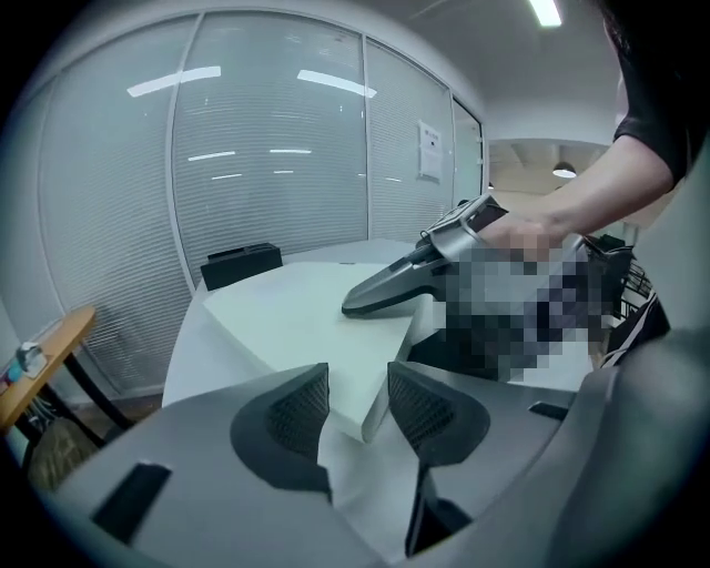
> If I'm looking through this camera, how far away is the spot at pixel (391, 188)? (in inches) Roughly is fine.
Around 41 inches
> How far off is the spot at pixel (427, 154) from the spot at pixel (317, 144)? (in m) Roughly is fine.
Around 0.94 meters
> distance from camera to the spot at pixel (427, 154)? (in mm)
Around 1110 millimeters
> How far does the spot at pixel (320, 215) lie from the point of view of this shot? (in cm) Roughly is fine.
Around 87 centimeters
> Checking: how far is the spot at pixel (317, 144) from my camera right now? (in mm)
Around 722 millimeters
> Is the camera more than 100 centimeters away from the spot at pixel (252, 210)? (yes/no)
No
